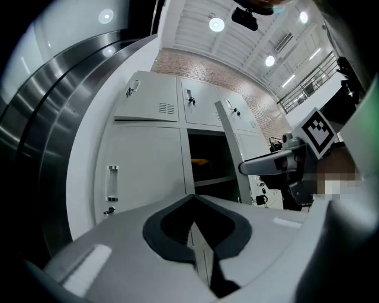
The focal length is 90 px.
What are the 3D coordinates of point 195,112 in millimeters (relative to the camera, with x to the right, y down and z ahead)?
(25, -183, 414)

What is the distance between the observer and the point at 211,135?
41.7 cm

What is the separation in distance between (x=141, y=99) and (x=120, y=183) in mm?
346

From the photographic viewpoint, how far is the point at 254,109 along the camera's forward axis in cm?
158.8

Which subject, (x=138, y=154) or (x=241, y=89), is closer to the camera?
(x=138, y=154)

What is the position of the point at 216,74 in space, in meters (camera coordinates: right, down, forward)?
(0.651, -1.927, 1.805)

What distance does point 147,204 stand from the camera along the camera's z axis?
21.7cm

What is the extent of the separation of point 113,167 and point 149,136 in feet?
0.517

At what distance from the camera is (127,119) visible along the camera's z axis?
29.6 cm

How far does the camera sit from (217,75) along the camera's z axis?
1790 millimetres

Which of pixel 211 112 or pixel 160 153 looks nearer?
pixel 160 153

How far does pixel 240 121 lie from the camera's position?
0.508 metres

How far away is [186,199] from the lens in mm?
93

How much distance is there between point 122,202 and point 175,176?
17.7 cm

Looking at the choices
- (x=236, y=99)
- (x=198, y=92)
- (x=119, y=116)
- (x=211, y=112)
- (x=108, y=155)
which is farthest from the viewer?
(x=236, y=99)

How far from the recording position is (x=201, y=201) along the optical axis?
88mm

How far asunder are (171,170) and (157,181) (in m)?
0.056

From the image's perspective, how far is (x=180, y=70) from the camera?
139.5 centimetres

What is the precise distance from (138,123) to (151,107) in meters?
0.093

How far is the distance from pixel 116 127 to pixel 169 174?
10.47 inches

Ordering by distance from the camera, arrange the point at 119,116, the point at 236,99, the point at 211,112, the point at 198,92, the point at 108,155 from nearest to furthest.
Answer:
1. the point at 108,155
2. the point at 119,116
3. the point at 211,112
4. the point at 198,92
5. the point at 236,99

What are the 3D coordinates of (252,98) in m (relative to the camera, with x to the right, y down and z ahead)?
(1.645, -1.399, 1.893)
